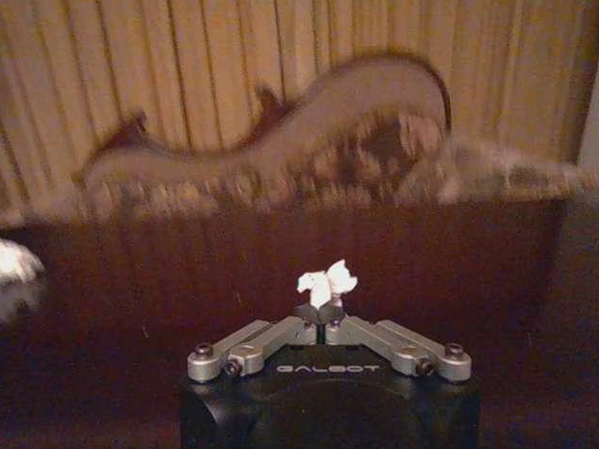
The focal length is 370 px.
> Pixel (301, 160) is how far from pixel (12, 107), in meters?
around 1.759 meters
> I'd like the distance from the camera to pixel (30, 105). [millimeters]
around 2044 millimeters
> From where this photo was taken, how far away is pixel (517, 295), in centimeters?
around 29.9 centimeters
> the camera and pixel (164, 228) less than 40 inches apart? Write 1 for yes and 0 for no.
1
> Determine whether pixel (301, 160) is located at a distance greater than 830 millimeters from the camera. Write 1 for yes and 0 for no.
1
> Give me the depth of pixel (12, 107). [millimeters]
around 2038 millimeters
